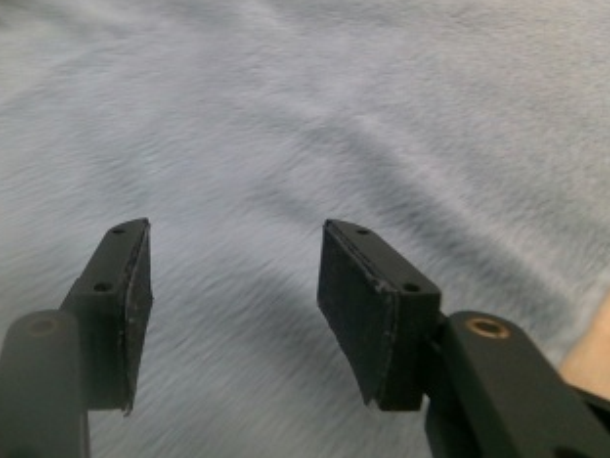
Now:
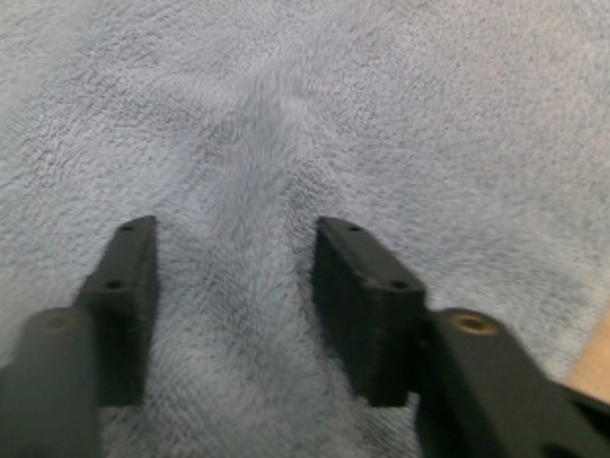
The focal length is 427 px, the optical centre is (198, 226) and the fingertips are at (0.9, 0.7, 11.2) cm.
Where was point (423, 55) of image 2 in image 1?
[478, 67]
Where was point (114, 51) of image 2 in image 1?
[228, 81]
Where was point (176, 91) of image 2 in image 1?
[277, 106]
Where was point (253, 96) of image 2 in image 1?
[337, 108]
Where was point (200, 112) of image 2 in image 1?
[297, 120]
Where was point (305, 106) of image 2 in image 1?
[380, 117]
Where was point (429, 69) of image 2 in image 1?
[483, 77]
